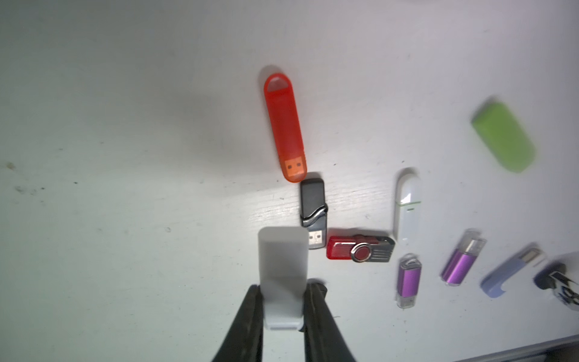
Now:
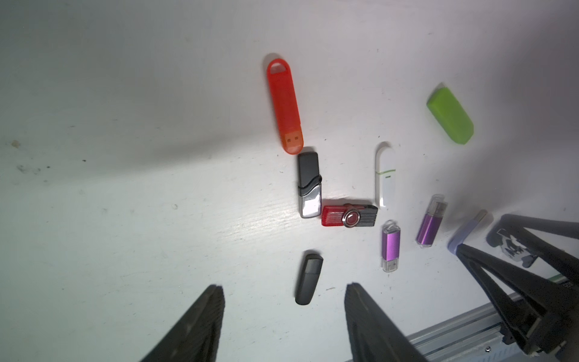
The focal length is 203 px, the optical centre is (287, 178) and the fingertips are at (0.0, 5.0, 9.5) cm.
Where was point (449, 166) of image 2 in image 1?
[494, 197]
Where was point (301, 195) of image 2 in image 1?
[304, 226]
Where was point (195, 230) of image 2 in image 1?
[190, 253]
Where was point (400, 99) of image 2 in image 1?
[435, 116]
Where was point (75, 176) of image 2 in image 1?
[68, 198]
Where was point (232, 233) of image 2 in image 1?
[228, 258]
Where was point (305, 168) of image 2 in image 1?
[309, 198]
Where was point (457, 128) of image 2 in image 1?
[511, 154]
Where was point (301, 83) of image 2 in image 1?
[307, 98]
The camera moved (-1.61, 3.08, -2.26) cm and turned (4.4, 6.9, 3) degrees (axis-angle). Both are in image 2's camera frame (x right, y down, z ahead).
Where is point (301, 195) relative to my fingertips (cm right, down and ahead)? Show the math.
In image 1: (304, 226)
Lens distortion: small
Without the rotation = (304, 226) rotated by (-4.4, -6.9, -3) degrees = (283, 242)
Disparity in y = 242 - 195 = 47 px
Pixels from centre = 242 - 178 = 64 px
Depth = (focal length * move down - pixels from centre * move ahead) / disparity = (203 * 3.08 - 64 * (-2.26)) / 47 = (625.24 - (-144.64)) / 47 = 769.88 / 47 = 16.4 cm
Right of the camera = (x - centre x) * depth / focal length = (301 - 287) * 16.4 / 203 = 1.1 cm
Down from the camera = (y - centre y) * depth / focal length = (195 - 178) * 16.4 / 203 = 1.4 cm
From the fingertips = (right, down, depth) - fingertips = (1.1, 1.4, 16.4) - (0.0, 5.0, 9.5) = (1.1, -3.6, 6.9) cm
If I closed now, would that point be between the fingertips? no
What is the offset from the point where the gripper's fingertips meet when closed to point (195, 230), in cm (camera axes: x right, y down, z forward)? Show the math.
In image 1: (190, 253)
Lens distortion: small
Without the rotation = (190, 253) rotated by (-4.4, -6.9, -3) degrees = (159, 284)
Disparity in y = 284 - 230 = 54 px
Pixels from centre = 284 - 178 = 106 px
Depth = (focal length * move down - pixels from centre * move ahead) / disparity = (203 * 3.08 - 106 * (-2.26)) / 54 = (625.24 - (-239.56)) / 54 = 864.8 / 54 = 16.0 cm
Right of the camera: about -7.2 cm
Down from the camera: about 3.8 cm
From the fingertips = (right, down, depth) - fingertips = (-7.2, 3.8, 16.0) - (0.0, 5.0, 9.5) = (-7.2, -1.2, 6.5) cm
If I closed now, would that point be between the fingertips? no
